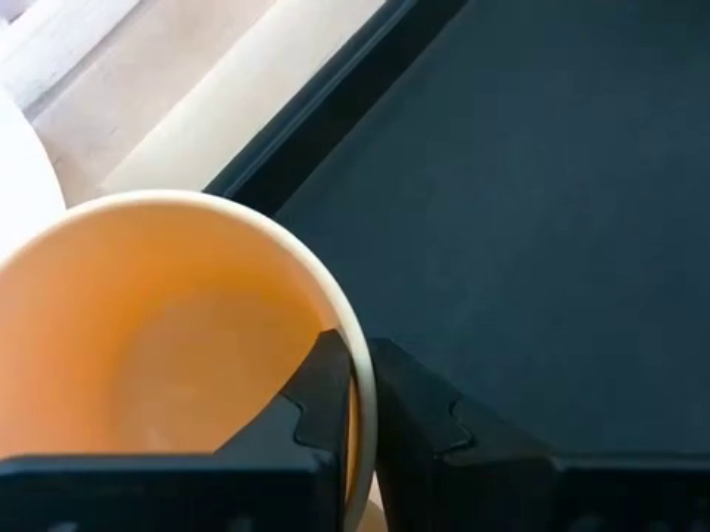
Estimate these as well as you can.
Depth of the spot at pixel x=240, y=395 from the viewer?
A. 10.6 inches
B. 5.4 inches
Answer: B
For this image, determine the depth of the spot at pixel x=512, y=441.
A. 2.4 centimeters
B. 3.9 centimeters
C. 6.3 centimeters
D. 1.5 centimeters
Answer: C
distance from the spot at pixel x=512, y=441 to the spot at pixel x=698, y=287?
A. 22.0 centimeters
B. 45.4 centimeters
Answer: A
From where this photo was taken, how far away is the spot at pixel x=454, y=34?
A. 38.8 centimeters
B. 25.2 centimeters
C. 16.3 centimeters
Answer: B
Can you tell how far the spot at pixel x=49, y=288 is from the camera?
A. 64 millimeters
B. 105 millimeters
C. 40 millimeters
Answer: B
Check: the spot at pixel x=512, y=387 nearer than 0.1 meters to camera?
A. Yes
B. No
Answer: B
